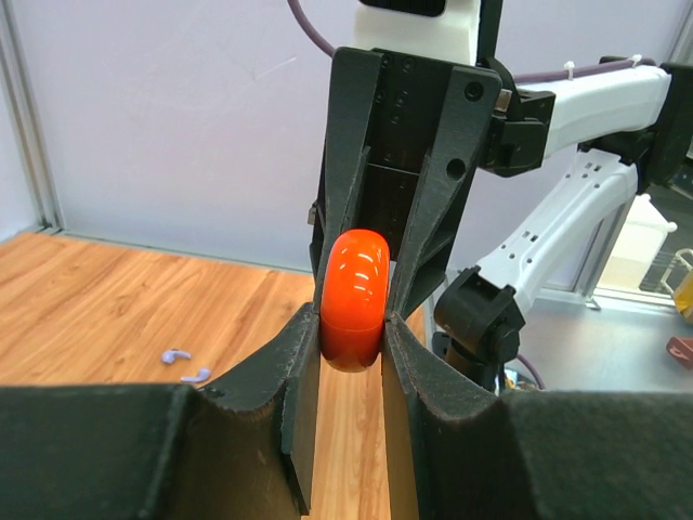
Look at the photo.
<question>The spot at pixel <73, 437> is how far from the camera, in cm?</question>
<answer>The camera is separated from the spot at pixel <73, 437> by 3.1 cm.</answer>
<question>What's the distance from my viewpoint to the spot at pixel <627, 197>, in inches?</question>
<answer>In camera coordinates, the spot at pixel <627, 197> has a depth of 17.8 in.</answer>
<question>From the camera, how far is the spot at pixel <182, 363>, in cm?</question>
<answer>In camera coordinates, the spot at pixel <182, 363> has a depth of 50.8 cm.</answer>
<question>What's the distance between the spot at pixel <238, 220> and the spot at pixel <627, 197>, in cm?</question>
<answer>A straight line from the spot at pixel <238, 220> to the spot at pixel <627, 197> would be 62.0 cm long.</answer>
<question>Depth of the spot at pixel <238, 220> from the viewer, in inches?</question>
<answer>The spot at pixel <238, 220> has a depth from the camera of 31.5 in.</answer>
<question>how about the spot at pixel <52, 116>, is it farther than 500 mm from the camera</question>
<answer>Yes.</answer>
